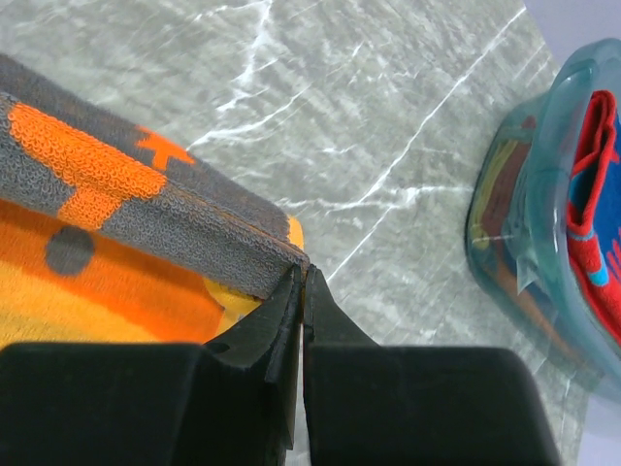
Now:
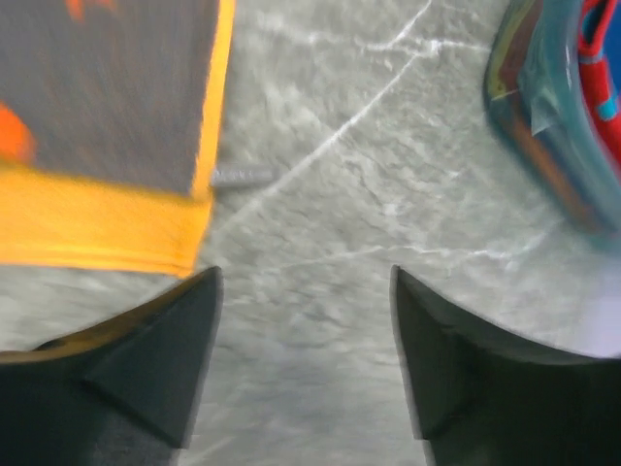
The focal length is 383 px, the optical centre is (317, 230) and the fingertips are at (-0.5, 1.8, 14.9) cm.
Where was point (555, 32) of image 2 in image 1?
[542, 195]
